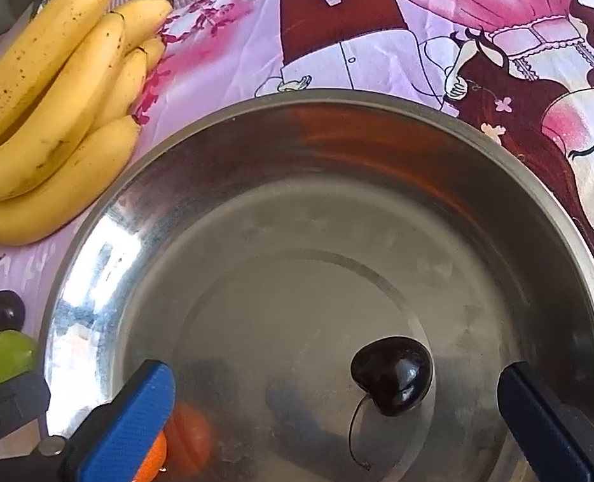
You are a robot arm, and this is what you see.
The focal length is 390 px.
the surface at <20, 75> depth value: 17.3 centimetres
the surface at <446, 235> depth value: 14.7 centimetres
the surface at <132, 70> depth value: 23.7 centimetres
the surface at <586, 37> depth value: 16.0 centimetres
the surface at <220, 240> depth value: 18.1 centimetres
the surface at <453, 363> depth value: 13.0 centimetres
